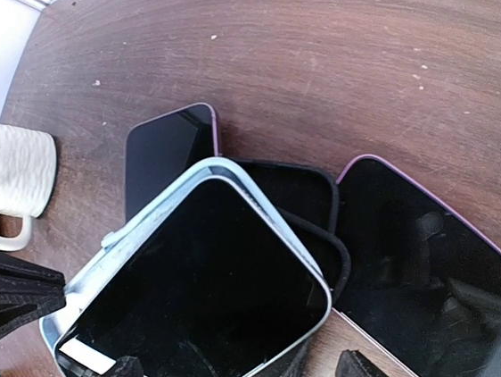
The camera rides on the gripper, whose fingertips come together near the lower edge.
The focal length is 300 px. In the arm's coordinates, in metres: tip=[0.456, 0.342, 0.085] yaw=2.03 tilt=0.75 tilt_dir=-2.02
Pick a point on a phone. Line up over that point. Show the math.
Phone: pixel (428, 292)
Spot straight below the gripper: (265, 355)
Error right in the picture ≈ 0.065 m
Error up in the picture ≈ 0.019 m
Picture right, in the arm's axes = (cos(yaw), sin(yaw)) = (cos(2.03), sin(2.03)) = (-0.443, 0.896)
Picture up, in the arm's axes = (-sin(yaw), cos(yaw)) = (-0.896, -0.443)
Move = error right * picture right + error up * picture up = 0.065 * (-0.443, 0.896) + 0.019 * (-0.896, -0.443) = (-0.046, 0.050) m
Target = tip + move = (0.456, 0.342) + (-0.046, 0.050) = (0.410, 0.392) m
Distance to move = sqrt((-0.046)^2 + 0.050^2) = 0.068 m
Lined up before moving (within 0.02 m)? 0.068 >= 0.02, so no
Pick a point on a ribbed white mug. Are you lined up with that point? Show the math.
Ribbed white mug: pixel (12, 159)
Spot straight below the gripper: (265, 355)
Error right in the picture ≈ -0.247 m
Error up in the picture ≈ 0.129 m
Picture right, in the arm's axes = (cos(yaw), sin(yaw)) = (cos(2.03), sin(2.03)) = (-0.443, 0.896)
Picture up, in the arm's axes = (-sin(yaw), cos(yaw)) = (-0.896, -0.443)
Move = error right * picture right + error up * picture up = -0.247 * (-0.443, 0.896) + 0.129 * (-0.896, -0.443) = (-0.006, -0.278) m
Target = tip + move = (0.456, 0.342) + (-0.006, -0.278) = (0.450, 0.064) m
Distance to move = sqrt((-0.006)^2 + (-0.278)^2) = 0.278 m
Lined up (within 0.02 m)? 0.278 >= 0.02, so no
